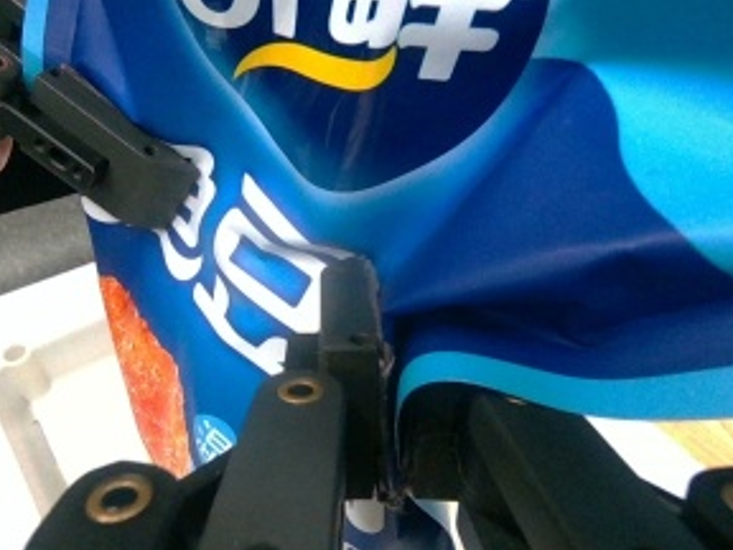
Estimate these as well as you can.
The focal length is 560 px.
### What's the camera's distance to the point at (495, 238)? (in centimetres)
about 7.7 centimetres

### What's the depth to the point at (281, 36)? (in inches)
about 4.1 inches

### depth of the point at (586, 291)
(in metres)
about 0.071 metres

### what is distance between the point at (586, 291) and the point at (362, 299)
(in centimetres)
about 3.1 centimetres

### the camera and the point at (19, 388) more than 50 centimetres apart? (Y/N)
N

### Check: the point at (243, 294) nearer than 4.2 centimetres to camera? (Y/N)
N

